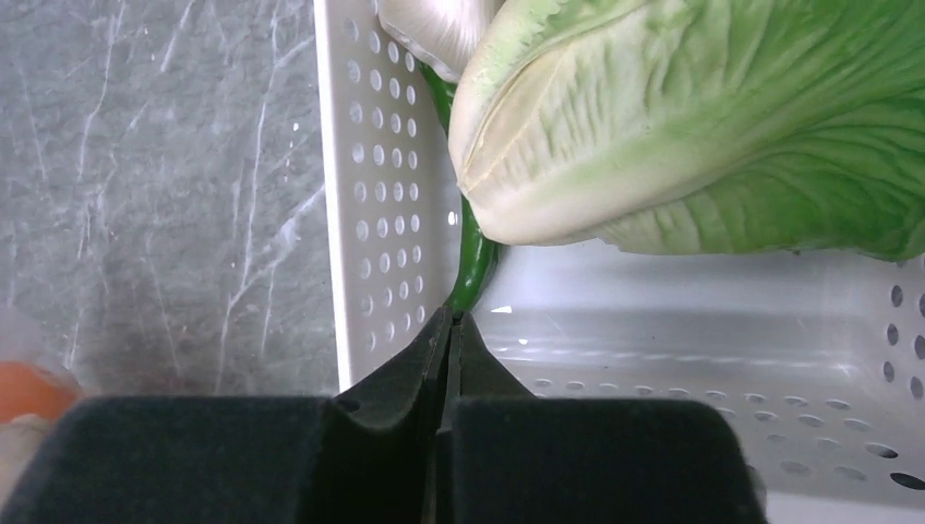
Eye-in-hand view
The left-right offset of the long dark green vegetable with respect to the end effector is 0.4 inches to the right.
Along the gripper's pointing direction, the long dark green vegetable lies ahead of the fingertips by 2.8 inches.
